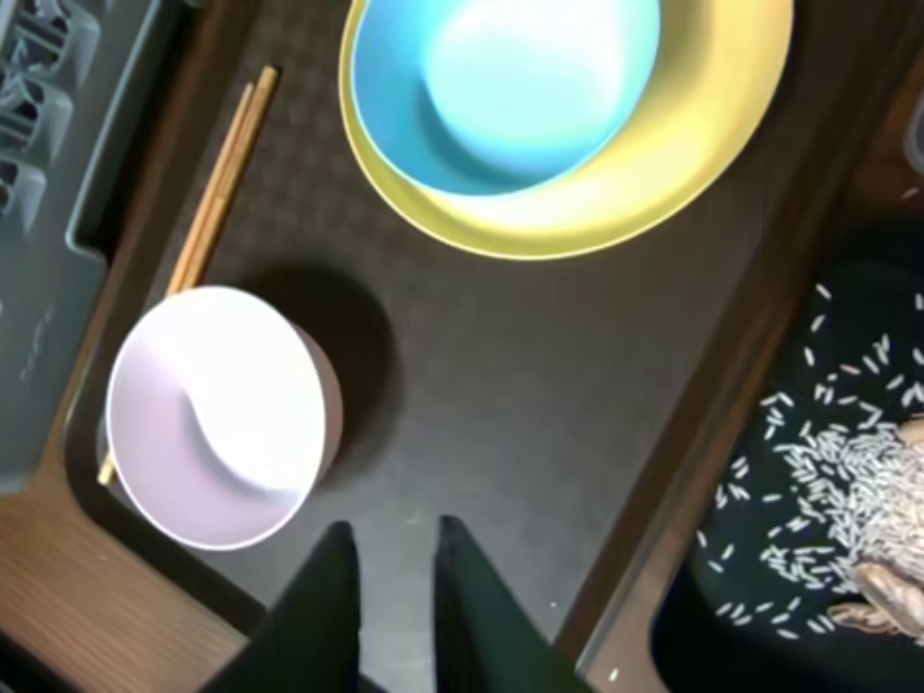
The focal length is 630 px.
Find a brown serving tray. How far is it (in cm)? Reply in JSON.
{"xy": [514, 364], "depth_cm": 28.3}
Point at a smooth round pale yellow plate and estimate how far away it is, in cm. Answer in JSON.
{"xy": [724, 45], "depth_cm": 24.6}
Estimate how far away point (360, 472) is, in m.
0.309
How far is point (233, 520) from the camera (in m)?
0.307
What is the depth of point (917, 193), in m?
0.231
